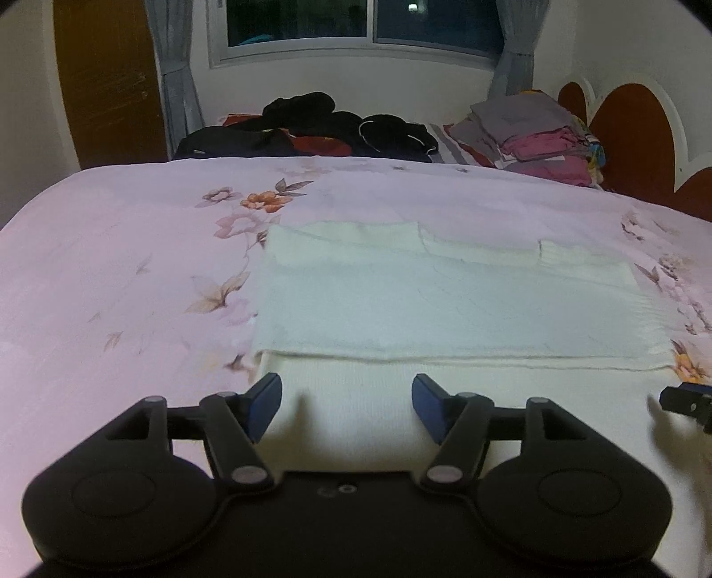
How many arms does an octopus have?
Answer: An octopus has eight arms.
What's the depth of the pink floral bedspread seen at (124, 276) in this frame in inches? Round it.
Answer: 11 inches
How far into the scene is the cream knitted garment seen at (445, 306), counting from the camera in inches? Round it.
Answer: 10 inches
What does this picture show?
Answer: A pale, partly folded garment lies on a pink floral bedspread, with a black two-jawed gripper in front of it and piles of cloth behind.
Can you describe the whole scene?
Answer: This is a bedroom with a bed covered in a pale pink floral spread, and a cream or white garment is laid out and partly folded on it. Dark clothes and a stack of grey and pink fabrics are piled at the far side, beneath a window with grey curtains. A brown door is on the left, and the black gripper fills the bottom of the view.
